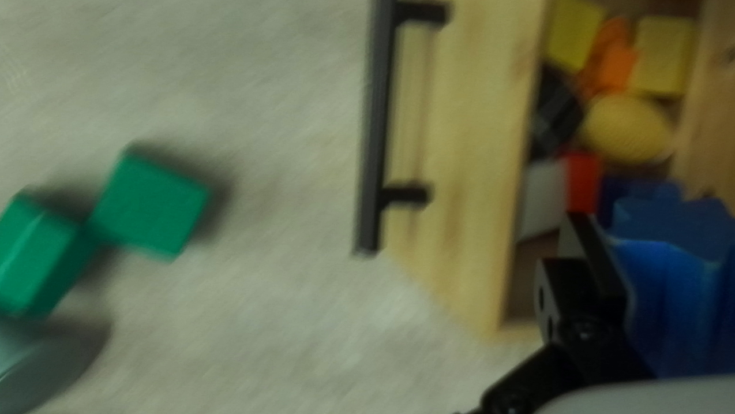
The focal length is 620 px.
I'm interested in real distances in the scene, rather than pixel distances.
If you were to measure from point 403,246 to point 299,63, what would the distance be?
10.9 centimetres

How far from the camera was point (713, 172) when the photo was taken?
1.098 ft

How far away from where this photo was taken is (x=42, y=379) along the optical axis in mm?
295

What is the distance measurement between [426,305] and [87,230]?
0.19 metres

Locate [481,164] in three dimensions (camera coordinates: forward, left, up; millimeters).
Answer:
(226, -42, 16)

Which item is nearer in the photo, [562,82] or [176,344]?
[562,82]

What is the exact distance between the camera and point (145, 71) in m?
0.30

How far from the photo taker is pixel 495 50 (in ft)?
0.71

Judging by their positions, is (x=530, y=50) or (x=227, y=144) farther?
(x=227, y=144)

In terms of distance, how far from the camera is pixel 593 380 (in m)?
0.10

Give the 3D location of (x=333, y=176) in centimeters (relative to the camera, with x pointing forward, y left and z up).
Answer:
(34.2, 1.8, 1.6)

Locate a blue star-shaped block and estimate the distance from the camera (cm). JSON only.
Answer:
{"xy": [699, 287], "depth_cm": 12.6}

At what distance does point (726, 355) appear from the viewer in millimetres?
137

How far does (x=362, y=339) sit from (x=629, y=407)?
30.1 cm

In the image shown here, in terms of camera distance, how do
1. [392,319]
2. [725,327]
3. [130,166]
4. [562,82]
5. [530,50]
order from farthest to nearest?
1. [392,319]
2. [562,82]
3. [130,166]
4. [530,50]
5. [725,327]

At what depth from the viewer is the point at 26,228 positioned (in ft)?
0.89

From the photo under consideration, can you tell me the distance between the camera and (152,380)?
335mm

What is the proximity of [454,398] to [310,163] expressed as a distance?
183 millimetres
